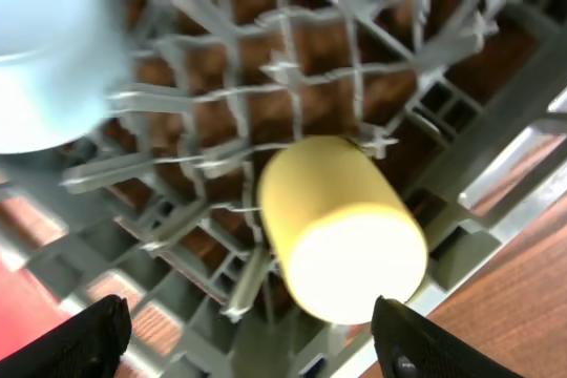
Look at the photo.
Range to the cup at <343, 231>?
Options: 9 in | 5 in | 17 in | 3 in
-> 5 in
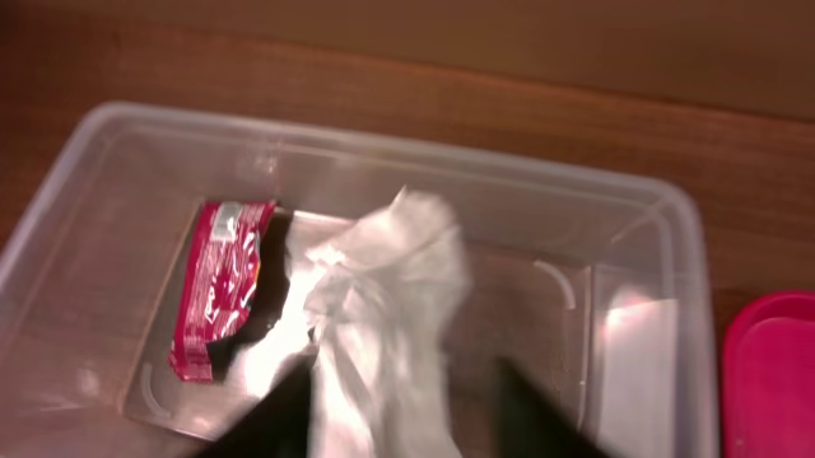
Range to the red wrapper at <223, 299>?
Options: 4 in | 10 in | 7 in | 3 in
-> 10 in
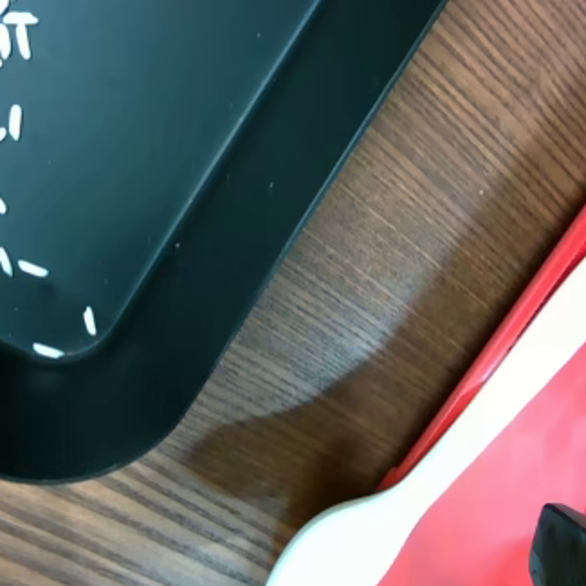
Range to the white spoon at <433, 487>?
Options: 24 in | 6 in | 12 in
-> 6 in
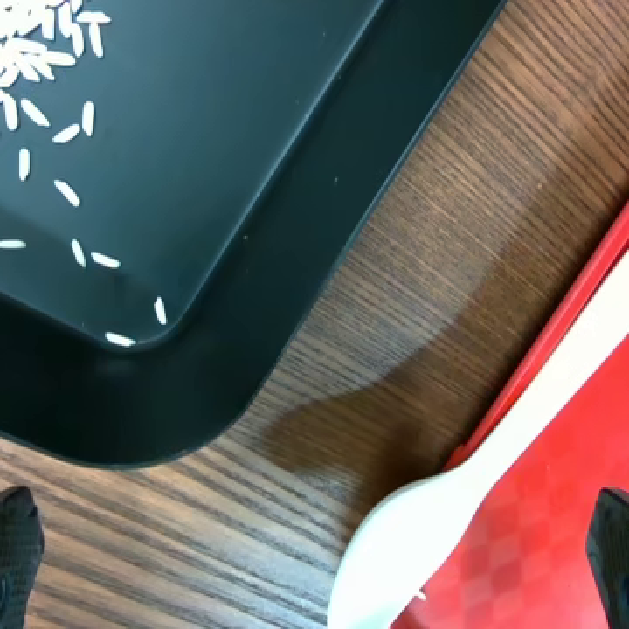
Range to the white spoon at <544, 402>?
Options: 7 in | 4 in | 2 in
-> 7 in
